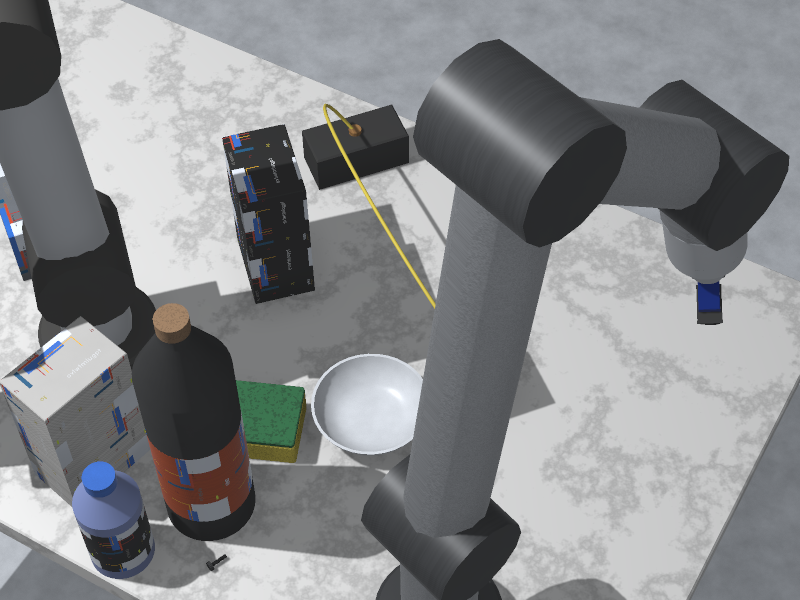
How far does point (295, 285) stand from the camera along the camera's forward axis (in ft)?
5.49

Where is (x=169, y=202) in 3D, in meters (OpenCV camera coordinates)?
(-0.262, -0.111, 1.767)

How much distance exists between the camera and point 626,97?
3.00 metres

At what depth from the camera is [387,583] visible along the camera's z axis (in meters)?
1.45

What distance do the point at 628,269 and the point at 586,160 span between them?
2.545ft

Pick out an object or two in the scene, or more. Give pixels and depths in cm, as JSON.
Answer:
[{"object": "bottle", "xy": [113, 521], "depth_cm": 140.8}]

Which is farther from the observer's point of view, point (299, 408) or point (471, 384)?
point (299, 408)

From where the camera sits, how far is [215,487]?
1434 millimetres

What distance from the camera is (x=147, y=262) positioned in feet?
5.63

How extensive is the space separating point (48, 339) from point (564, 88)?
82.5cm

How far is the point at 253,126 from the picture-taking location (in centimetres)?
183.5

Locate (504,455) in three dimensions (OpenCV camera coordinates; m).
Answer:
(0.105, 0.157, 1.566)

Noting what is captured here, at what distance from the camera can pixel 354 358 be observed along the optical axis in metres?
1.60

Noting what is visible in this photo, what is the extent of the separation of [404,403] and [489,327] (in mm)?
549

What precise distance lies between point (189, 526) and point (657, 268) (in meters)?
0.59

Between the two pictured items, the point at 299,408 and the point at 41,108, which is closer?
the point at 41,108

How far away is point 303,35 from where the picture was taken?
10.205 feet
